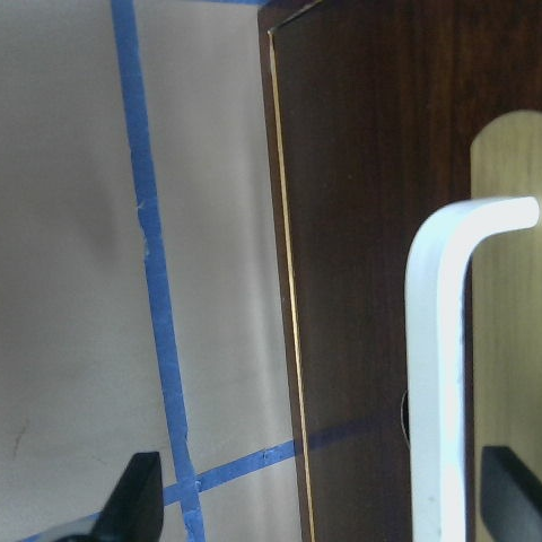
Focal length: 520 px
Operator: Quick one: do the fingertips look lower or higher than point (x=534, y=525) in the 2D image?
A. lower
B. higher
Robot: B
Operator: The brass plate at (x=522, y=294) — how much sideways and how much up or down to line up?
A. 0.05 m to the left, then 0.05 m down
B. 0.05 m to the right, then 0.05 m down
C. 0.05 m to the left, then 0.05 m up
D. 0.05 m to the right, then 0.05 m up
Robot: D
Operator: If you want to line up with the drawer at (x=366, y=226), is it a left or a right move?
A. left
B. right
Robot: B
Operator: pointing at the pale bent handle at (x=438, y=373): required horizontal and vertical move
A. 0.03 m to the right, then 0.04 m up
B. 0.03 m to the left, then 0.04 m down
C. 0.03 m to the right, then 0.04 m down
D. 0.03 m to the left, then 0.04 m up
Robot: A
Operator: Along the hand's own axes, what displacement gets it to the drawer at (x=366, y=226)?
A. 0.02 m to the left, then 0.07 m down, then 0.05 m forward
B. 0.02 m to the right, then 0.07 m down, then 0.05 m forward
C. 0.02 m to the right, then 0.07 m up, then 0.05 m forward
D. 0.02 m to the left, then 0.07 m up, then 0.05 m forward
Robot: C
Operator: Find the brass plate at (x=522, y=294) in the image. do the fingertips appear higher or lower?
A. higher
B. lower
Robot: B
